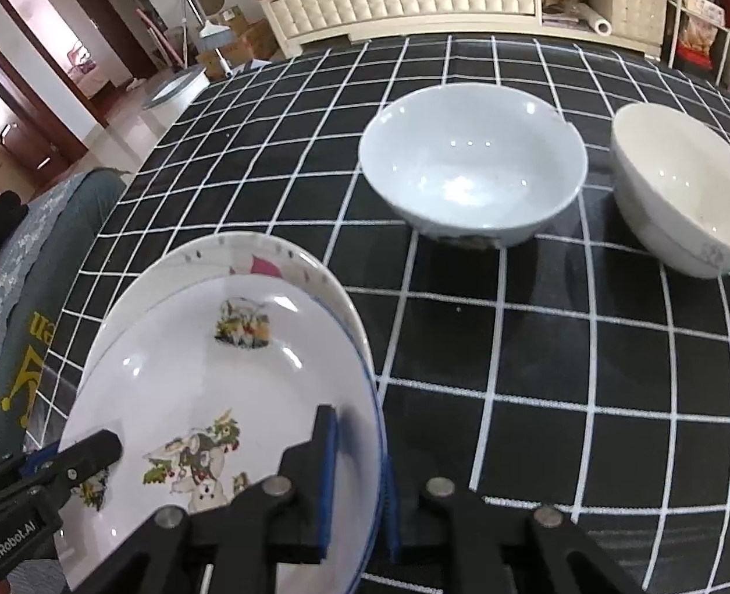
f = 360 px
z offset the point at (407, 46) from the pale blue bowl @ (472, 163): 5.8 in
